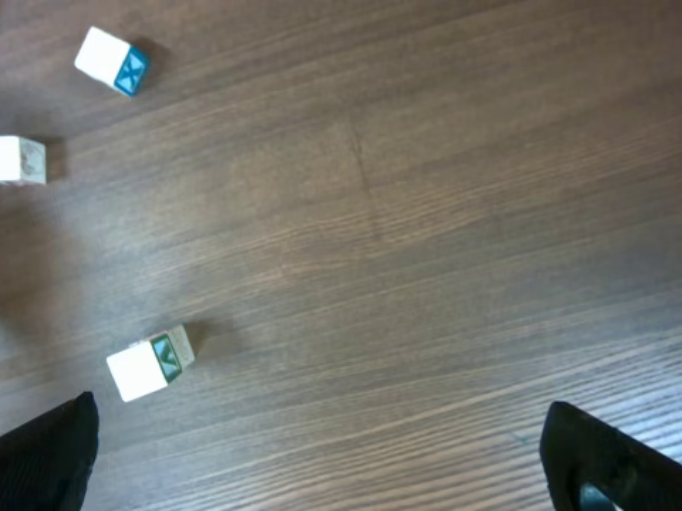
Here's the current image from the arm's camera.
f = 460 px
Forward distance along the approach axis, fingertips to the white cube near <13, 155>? 244mm
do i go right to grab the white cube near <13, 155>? No
